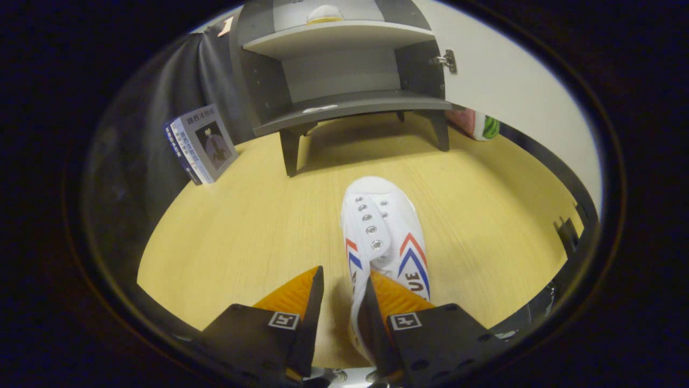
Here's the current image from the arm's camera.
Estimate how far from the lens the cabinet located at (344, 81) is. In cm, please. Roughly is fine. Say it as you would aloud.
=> forty-one centimetres
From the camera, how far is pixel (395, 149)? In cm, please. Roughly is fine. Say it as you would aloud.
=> thirty-six centimetres
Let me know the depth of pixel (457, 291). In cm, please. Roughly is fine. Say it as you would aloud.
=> thirteen centimetres
